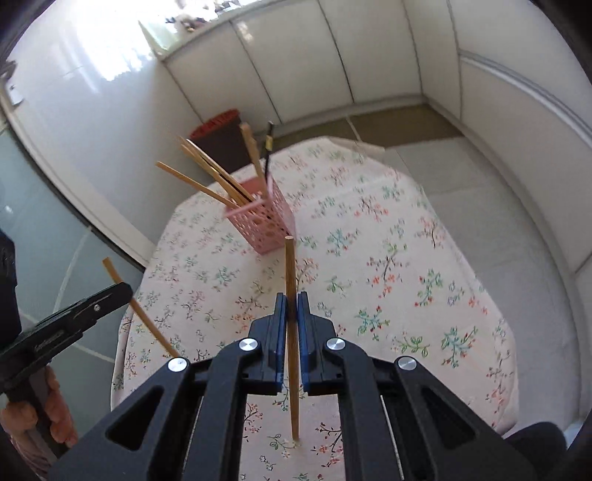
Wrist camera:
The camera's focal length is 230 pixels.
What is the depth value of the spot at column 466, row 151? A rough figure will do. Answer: Roughly 0.67 m.
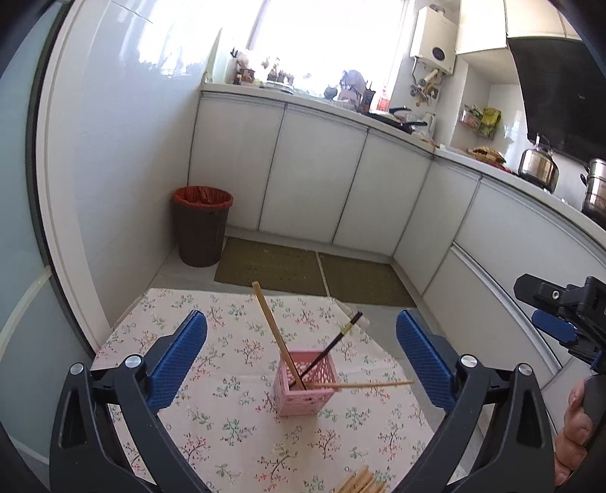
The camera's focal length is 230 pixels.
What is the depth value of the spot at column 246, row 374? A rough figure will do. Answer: Roughly 0.36 m.
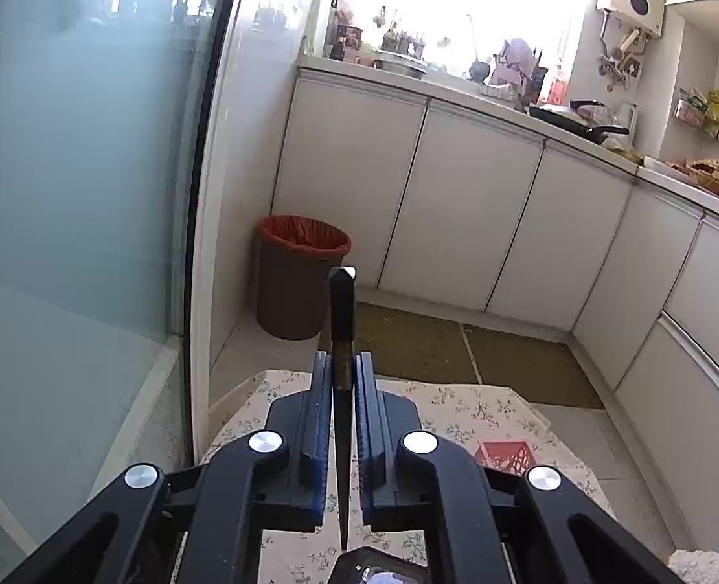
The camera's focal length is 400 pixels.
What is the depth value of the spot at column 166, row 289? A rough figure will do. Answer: Roughly 0.33 m.
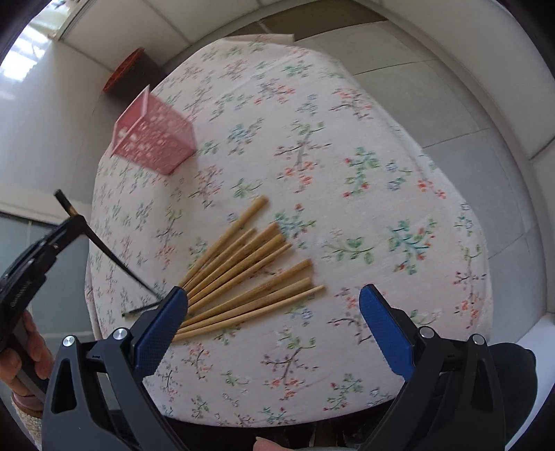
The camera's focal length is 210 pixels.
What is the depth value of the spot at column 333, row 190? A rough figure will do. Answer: Roughly 0.19 m.
